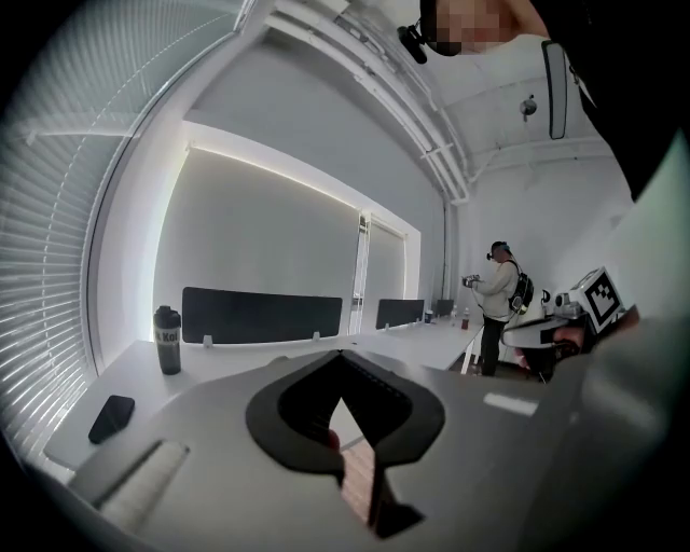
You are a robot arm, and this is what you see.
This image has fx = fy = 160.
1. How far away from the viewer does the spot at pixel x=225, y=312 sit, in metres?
About 0.58 metres
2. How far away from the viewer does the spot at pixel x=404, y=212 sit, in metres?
About 1.55 metres
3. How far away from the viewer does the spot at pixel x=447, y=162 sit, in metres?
About 1.76 metres
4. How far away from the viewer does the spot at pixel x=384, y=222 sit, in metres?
About 1.57 metres
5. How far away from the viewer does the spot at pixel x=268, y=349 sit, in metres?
About 0.66 metres
